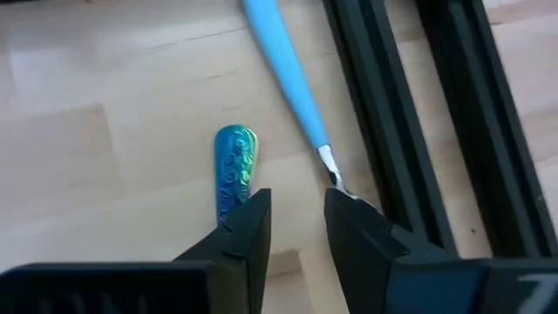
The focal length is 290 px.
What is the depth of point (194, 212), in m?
0.14
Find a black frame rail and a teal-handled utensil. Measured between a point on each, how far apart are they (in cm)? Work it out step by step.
Black frame rail: at (410, 113), depth ≈ 14.1 cm
Teal-handled utensil: at (283, 74), depth ≈ 14.4 cm
Offset across the image ≈ 6.6 cm
Depth offset = 14.4 − 14.1 = 0.3 cm
Straight-line distance = √(offset across the image² + depth offset²) = √(6.6² + 0.3²) = 6.6 cm
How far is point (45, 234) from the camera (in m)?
0.12
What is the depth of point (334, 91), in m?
0.15
